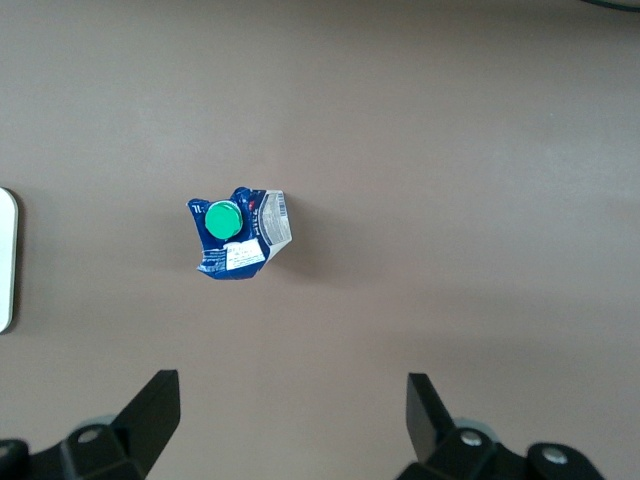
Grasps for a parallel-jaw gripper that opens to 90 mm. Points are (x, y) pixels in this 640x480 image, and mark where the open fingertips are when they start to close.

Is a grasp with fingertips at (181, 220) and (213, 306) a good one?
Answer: No

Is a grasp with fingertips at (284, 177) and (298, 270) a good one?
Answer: No

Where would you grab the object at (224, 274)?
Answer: [[218, 192], [254, 280]]

